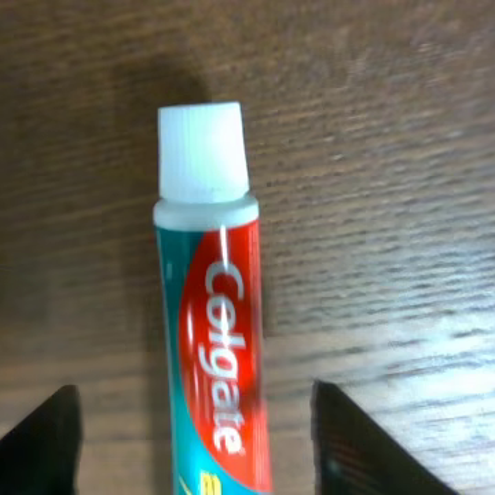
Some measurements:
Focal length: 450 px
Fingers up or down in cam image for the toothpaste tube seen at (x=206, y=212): up
